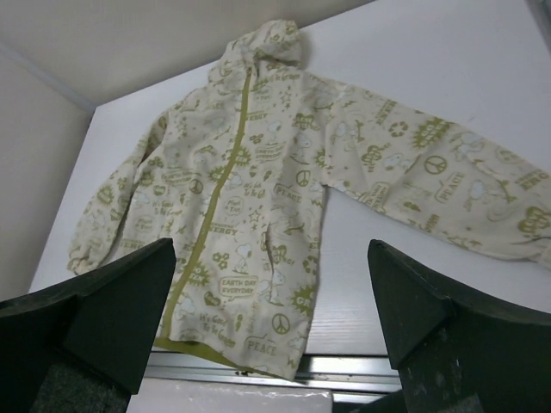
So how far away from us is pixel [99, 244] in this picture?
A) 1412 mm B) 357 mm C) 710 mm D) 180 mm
C
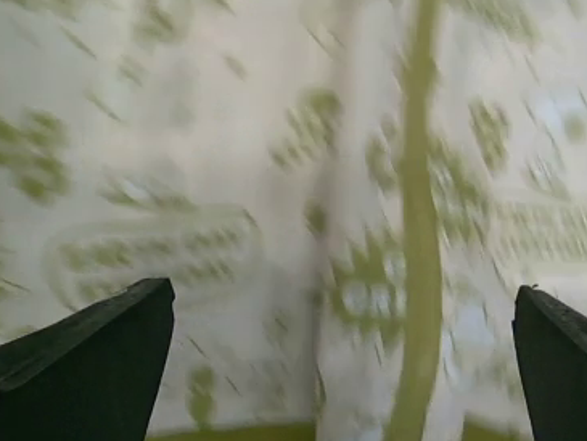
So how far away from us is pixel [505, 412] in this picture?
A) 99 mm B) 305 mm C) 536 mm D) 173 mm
B
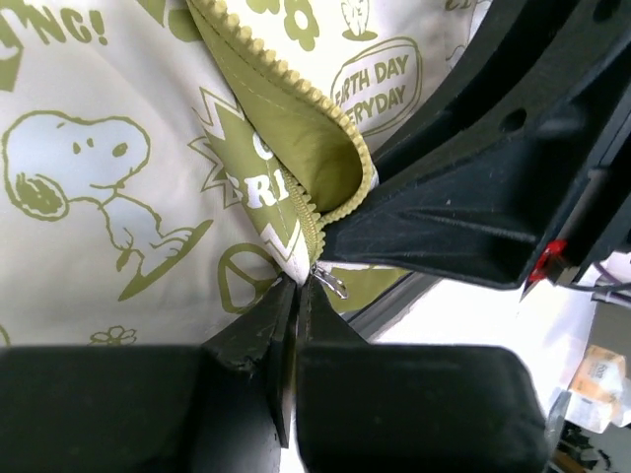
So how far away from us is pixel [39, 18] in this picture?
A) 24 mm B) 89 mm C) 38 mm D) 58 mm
B
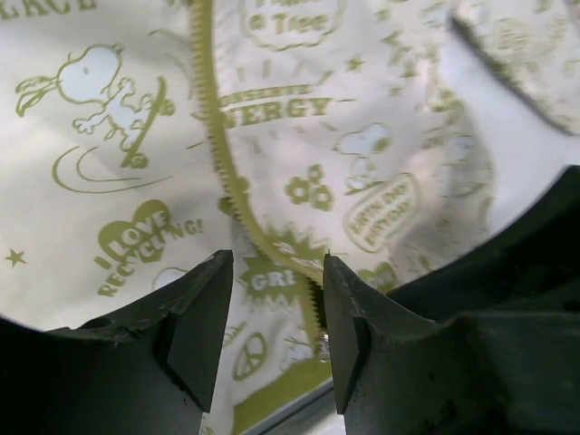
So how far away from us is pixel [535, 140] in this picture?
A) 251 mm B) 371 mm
B
